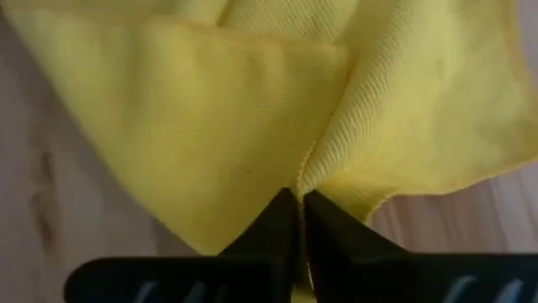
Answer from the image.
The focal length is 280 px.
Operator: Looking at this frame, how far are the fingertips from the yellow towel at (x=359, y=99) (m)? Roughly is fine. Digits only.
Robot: 0.05
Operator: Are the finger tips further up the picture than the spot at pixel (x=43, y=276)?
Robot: yes
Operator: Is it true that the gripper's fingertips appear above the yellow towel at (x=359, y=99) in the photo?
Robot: no
